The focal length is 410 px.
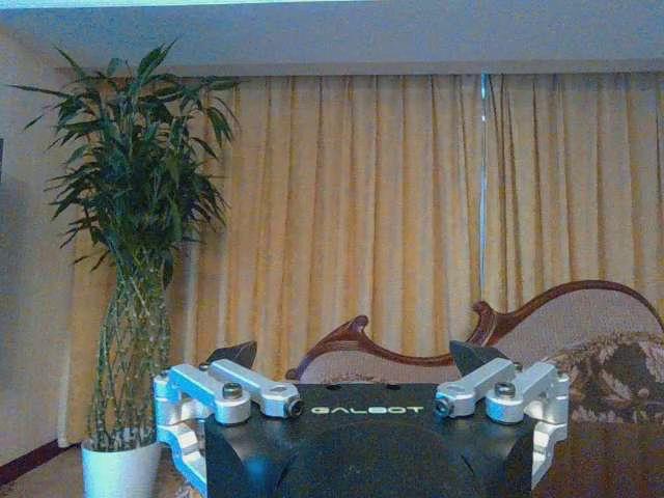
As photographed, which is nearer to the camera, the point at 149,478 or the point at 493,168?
the point at 149,478

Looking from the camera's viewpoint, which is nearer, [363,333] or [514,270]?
[363,333]

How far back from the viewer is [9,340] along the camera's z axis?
210.2 cm

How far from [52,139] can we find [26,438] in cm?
169.8

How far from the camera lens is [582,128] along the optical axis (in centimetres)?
245.2

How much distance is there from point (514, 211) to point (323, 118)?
1289 millimetres

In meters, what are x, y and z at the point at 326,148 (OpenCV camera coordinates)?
(-0.055, -0.645, 2.511)

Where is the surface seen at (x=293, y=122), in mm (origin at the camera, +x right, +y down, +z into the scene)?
(-263, -815, 2537)

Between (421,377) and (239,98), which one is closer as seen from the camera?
(421,377)

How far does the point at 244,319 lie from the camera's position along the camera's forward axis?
2460 mm

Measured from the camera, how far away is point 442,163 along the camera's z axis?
2.461 meters

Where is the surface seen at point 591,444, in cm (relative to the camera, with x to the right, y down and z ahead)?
(37.8, 28.2, 59.4)

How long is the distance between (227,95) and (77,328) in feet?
5.675

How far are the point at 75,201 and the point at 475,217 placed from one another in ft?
6.884

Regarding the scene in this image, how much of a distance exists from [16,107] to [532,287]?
302.9 centimetres

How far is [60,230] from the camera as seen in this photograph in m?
2.428

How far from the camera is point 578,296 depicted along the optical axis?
1.837 m

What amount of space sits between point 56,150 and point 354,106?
70.88 inches

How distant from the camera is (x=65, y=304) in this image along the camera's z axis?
249.3cm

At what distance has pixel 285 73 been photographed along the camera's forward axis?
248.6cm

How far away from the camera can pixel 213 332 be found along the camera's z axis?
8.027 ft
